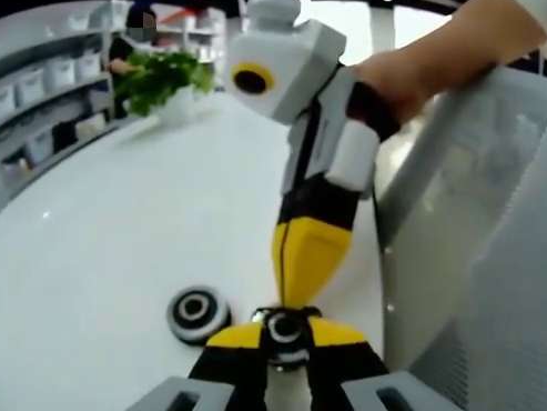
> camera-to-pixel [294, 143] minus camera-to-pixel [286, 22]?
5.1 centimeters.
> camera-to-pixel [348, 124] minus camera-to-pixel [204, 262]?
-9.8 centimeters.
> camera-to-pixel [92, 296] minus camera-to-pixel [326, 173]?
6.0 centimeters.
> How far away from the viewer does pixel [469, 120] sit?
13.7 centimeters.
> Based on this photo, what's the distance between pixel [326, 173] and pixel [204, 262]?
14.1 centimeters.
